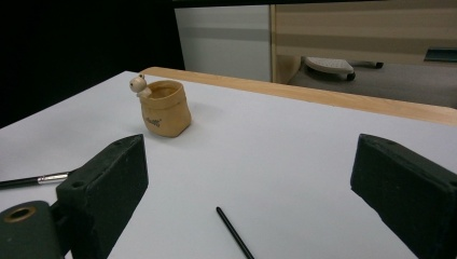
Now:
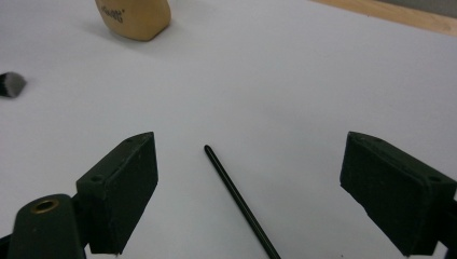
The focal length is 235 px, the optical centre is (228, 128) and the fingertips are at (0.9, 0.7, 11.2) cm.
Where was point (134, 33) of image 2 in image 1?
[166, 132]
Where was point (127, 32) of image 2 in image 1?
[162, 132]
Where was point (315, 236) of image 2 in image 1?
out of view
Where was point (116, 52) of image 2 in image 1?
[154, 146]
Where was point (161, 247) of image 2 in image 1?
out of view
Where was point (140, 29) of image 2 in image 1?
[171, 129]
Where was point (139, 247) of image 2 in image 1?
out of view
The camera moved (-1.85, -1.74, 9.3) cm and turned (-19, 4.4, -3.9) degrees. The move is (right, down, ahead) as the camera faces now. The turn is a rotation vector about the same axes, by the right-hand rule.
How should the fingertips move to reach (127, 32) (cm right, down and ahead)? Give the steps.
Same point in image 1: (162, 132)
Lens distortion: small, but the shift is too small to rely on once the turn is undone
Depth ≈ 27.2 cm
Right of the camera = (x - centre x) × depth / focal length = (127 - 228) × 27.2 / 235 = -11.7 cm
Down from the camera = (y - centre y) × depth / focal length = (32 - 128) × 27.2 / 235 = -11.1 cm
From the fingertips = (right, down, depth) - fingertips = (-11.7, -11.1, 27.2) - (0.9, 0.7, 11.2) = (-12.6, -11.8, 16.0) cm
Between the fingers? no
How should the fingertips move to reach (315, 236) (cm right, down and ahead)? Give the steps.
Same point in image 1: out of view, so can't triangulate
Depth ≈ 15.3 cm
Right of the camera = (x - centre x) × depth / focal length = (315 - 228) × 15.3 / 235 = 5.7 cm
Down from the camera = (y - centre y) × depth / focal length = (236 - 128) × 15.3 / 235 = 7.0 cm
From the fingertips = (right, down, depth) - fingertips = (5.7, 7.0, 15.3) - (0.9, 0.7, 11.2) = (4.8, 6.3, 4.1) cm
Between the fingers? no
